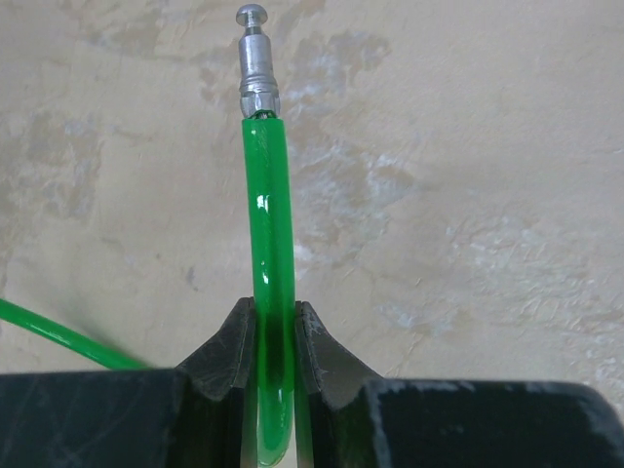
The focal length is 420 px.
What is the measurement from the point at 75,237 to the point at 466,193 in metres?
0.277

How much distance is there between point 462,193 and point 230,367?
201 mm

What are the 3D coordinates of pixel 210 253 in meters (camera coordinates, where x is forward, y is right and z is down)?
(0.285, -0.070, 0.013)

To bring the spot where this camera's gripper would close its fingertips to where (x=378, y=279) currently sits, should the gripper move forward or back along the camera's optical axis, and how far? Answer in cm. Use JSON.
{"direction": "forward", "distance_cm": 11.2}

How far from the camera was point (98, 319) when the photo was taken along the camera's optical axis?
305 mm

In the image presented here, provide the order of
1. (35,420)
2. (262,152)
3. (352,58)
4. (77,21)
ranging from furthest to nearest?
(77,21), (352,58), (262,152), (35,420)

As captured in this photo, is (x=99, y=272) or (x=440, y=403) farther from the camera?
(x=99, y=272)

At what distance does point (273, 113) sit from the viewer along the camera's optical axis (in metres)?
0.120

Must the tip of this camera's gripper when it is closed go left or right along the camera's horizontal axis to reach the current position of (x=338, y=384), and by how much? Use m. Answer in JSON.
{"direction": "right", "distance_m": 0.017}

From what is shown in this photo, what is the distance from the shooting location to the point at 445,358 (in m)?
0.250

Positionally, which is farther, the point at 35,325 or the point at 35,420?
the point at 35,325

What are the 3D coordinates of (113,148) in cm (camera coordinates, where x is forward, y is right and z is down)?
(30.3, -14.7, -6.3)

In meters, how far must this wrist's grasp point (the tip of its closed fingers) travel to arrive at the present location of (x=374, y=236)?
0.126

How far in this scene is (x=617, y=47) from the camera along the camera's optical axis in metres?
0.233

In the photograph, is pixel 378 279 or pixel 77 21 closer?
pixel 378 279

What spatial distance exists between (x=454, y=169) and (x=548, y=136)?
51mm

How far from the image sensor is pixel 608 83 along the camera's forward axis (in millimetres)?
234

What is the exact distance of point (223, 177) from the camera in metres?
0.283

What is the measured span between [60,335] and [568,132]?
0.350 m

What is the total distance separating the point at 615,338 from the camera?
23.1cm

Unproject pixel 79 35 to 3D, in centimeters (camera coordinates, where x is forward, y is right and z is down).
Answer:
(31.1, -17.8, -15.2)

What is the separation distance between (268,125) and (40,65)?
304 millimetres

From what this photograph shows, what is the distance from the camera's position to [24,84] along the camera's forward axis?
32.3cm

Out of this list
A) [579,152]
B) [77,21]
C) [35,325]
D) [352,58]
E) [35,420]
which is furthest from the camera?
[77,21]

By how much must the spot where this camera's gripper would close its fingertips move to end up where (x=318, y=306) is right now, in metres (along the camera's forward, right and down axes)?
(0.120, 0.015, 0.018)

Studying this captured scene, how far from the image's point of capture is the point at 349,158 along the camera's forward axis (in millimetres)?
264
